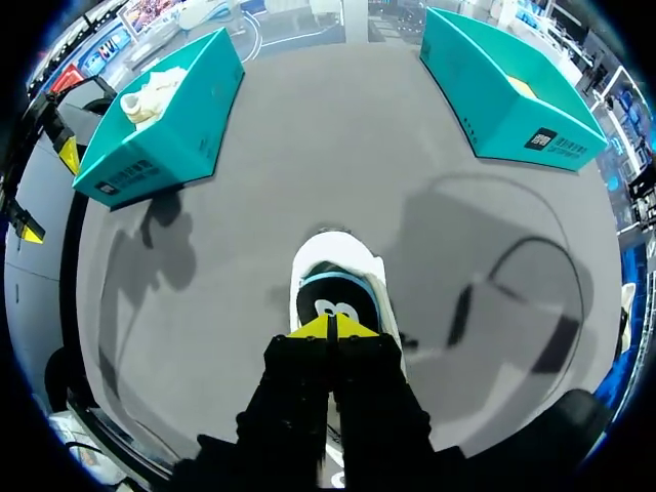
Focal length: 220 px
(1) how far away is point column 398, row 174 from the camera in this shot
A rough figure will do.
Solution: About 27 cm from the camera.
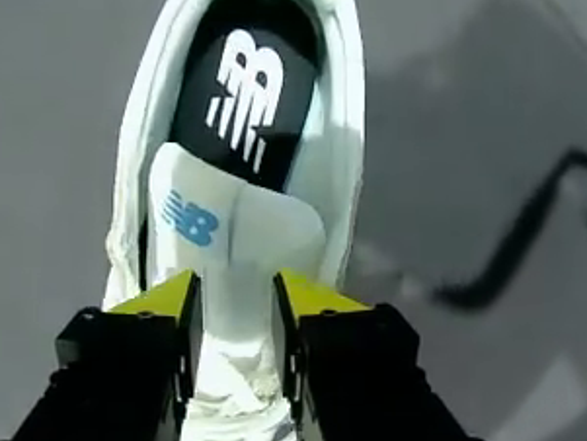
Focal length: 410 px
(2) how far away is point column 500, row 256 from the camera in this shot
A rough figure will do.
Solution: About 23 cm from the camera.
